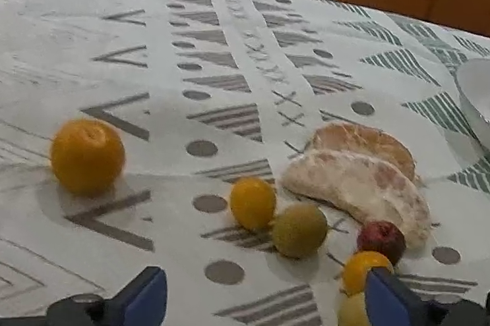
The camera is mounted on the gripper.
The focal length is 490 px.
After turning this image 90 degrees to the right, is the red fruit located at (381,240) in the top or bottom half? -> bottom
If this image were projected onto a thin translucent screen, which side of the red fruit located at (381,240) would the brownish-green fruit located at (299,229) seem to be on, left or right, to someone standing behind the screen? -> right
Sweeping across the picture rightward, which of the brownish-green fruit located at (299,229) or the whole mandarin located at (88,155) gets touched last? -> the brownish-green fruit
Suppose a haze effect is added that grows stronger toward the bottom of the picture; which of the brownish-green fruit located at (299,229) or the whole mandarin located at (88,155) looks hazier? -> the brownish-green fruit
